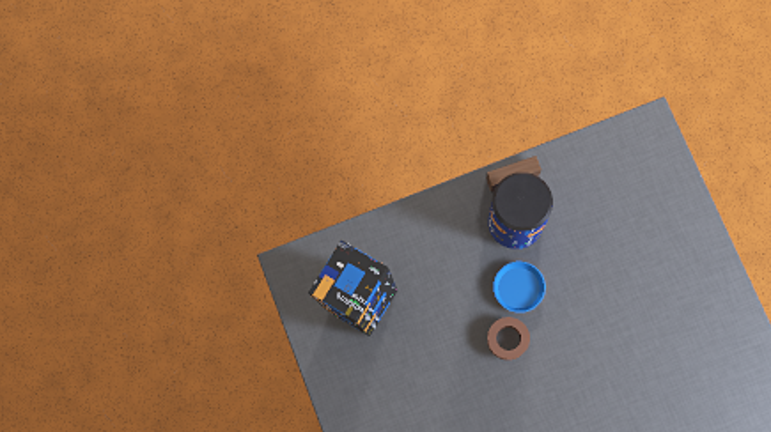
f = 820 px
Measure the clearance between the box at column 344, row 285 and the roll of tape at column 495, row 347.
132 millimetres
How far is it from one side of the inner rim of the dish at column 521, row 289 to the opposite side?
64 millimetres
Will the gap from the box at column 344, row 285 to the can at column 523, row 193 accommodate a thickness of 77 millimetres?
Yes
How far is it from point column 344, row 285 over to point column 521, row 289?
269 millimetres
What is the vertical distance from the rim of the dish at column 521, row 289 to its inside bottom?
10 millimetres
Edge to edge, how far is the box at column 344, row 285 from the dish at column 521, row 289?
127 millimetres
